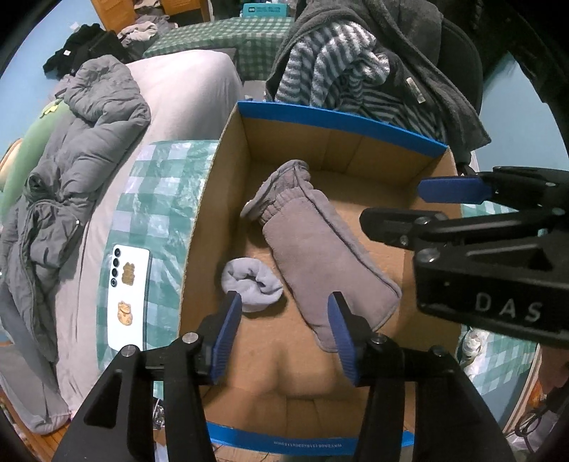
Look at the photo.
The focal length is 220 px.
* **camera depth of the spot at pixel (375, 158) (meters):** 0.221
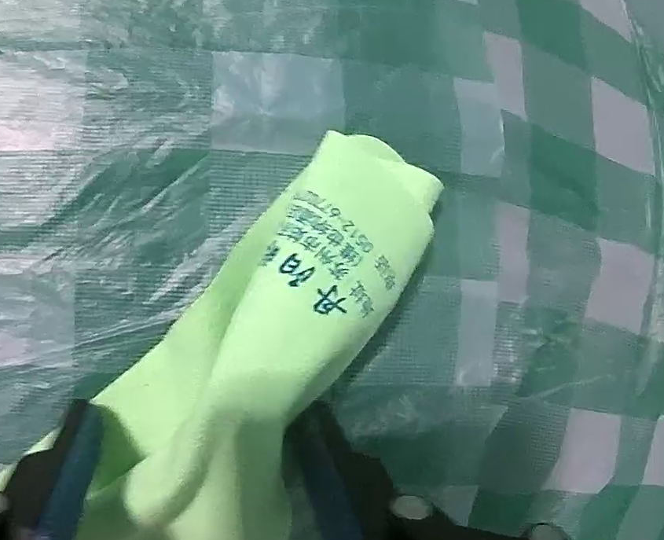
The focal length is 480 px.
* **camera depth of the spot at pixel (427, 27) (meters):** 0.136
